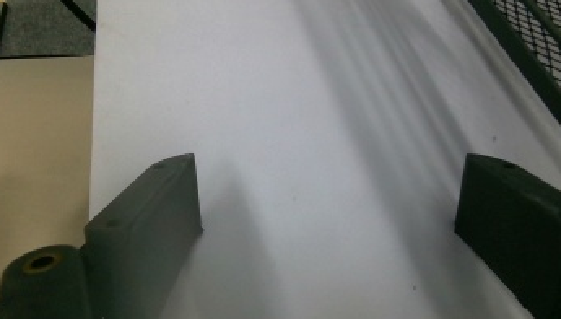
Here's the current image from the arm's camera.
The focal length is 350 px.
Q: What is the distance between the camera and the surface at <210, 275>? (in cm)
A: 9.8
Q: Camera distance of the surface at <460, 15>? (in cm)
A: 14.2
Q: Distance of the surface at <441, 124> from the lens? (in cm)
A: 11.7
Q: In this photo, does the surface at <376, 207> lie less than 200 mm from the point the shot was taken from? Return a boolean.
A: True
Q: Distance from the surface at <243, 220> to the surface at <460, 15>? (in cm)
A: 12.2
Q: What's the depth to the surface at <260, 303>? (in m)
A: 0.093
